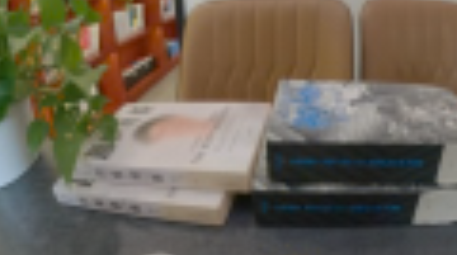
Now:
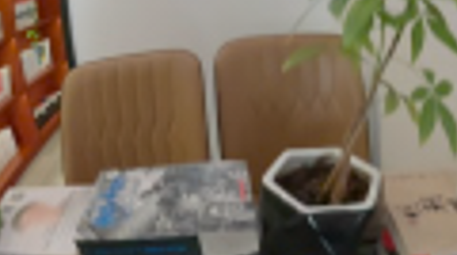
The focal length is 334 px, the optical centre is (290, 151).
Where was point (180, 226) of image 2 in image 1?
[420, 134]
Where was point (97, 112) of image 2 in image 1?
[226, 52]
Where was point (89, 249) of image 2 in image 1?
[283, 157]
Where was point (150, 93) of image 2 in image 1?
[291, 37]
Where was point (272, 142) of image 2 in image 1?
hidden
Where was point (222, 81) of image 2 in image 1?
[368, 35]
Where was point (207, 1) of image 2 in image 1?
out of view
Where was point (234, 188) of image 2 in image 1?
out of view
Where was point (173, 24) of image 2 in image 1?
out of view
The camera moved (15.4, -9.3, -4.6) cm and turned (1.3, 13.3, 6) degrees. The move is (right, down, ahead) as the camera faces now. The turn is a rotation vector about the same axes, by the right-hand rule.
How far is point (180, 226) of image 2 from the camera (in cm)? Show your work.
In image 1: (420, 134)
Lens distortion: too large to triangulate
Depth by eye: about 32.3 cm
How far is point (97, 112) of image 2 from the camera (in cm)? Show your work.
In image 1: (226, 52)
Lens distortion: too large to triangulate
Depth by eye: about 76.0 cm
